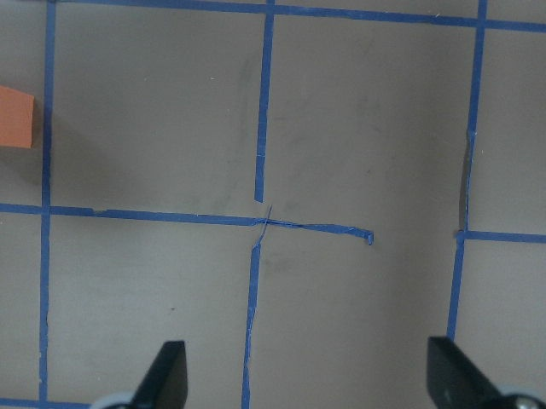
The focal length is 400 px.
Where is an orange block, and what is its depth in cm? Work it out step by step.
Position in the image: (15, 104)
Opposite edges: (17, 91), (17, 146)
Span in pixels = 146 - 91 = 55 px
Real span ≈ 5.8 cm
Distance from the camera = focal length · real span / span in pixels = 400 · 5.8 / 55 = 42.2 cm
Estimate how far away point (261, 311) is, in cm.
46.5
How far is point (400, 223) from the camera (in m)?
0.456
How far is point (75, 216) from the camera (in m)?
0.453
